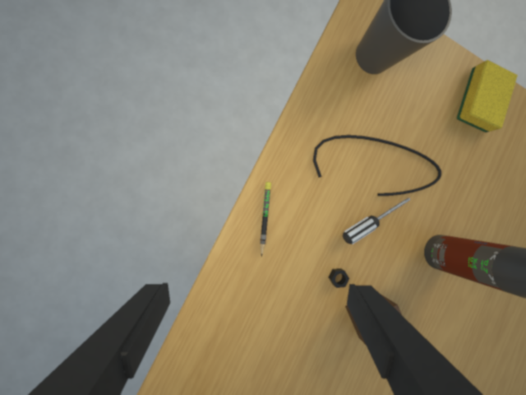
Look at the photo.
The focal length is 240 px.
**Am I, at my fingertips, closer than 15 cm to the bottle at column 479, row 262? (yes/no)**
No.

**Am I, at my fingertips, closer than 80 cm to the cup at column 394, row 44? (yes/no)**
Yes.

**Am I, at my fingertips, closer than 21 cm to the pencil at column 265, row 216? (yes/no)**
No.

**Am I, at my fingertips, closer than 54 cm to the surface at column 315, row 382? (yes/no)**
Yes.

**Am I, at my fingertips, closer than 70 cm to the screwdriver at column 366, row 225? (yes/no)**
Yes.

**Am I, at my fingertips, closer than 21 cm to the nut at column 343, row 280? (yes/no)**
No.

